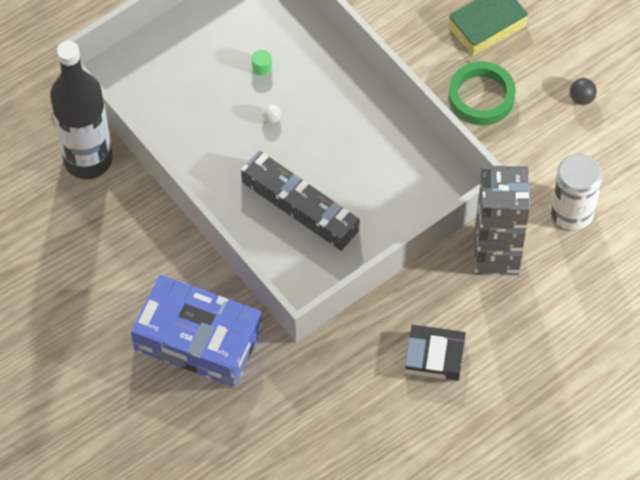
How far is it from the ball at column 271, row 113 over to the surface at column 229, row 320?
1.2 feet

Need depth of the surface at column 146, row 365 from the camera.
10.8 feet

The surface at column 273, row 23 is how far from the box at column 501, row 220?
1.9 feet

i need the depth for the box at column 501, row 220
10.5 feet

